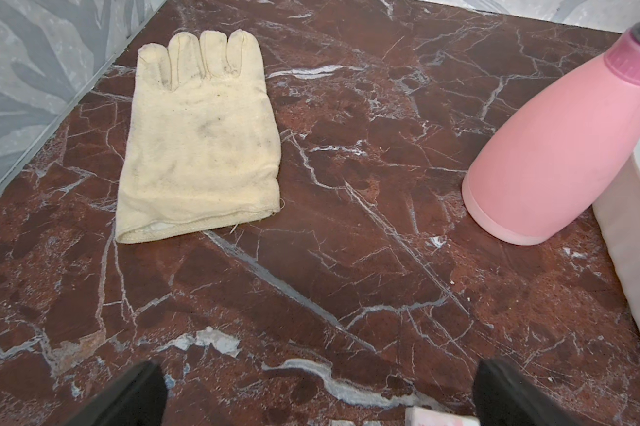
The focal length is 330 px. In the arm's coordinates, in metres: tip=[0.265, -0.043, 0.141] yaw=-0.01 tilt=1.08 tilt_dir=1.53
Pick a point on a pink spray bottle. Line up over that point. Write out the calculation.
Pink spray bottle: at (545, 166)
Spot straight below the gripper: (305, 406)
Error right in the picture ≈ 0.152 m
Error up in the picture ≈ 0.122 m
Picture right, in the arm's axes = (cos(yaw), sin(yaw)) = (cos(-0.01), sin(-0.01)) = (1.000, -0.010)
Picture up, in the arm's axes = (-sin(yaw), cos(yaw)) = (0.010, 1.000)
Move = error right * picture right + error up * picture up = 0.152 * (1.000, -0.010) + 0.122 * (0.010, 1.000) = (0.153, 0.120) m
Goal = tip + move = (0.265, -0.043) + (0.153, 0.120) = (0.418, 0.077) m
Length of the move = sqrt(0.153^2 + 0.120^2) = 0.194 m
Already lined up (within 0.02 m)? 0.194 >= 0.02, so no
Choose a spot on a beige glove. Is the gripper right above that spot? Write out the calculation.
Beige glove: at (198, 180)
Spot straight below the gripper: (305, 406)
Error right in the picture ≈ -0.097 m
Error up in the picture ≈ 0.157 m
Picture right, in the arm's axes = (cos(yaw), sin(yaw)) = (cos(-0.01), sin(-0.01)) = (1.000, -0.010)
Picture up, in the arm's axes = (-sin(yaw), cos(yaw)) = (0.010, 1.000)
Move = error right * picture right + error up * picture up = -0.097 * (1.000, -0.010) + 0.157 * (0.010, 1.000) = (-0.095, 0.158) m
Goal = tip + move = (0.265, -0.043) + (-0.095, 0.158) = (0.170, 0.115) m
Length of the move = sqrt((-0.095)^2 + 0.158^2) = 0.184 m
Lined up (within 0.02 m)? 0.184 >= 0.02, so no
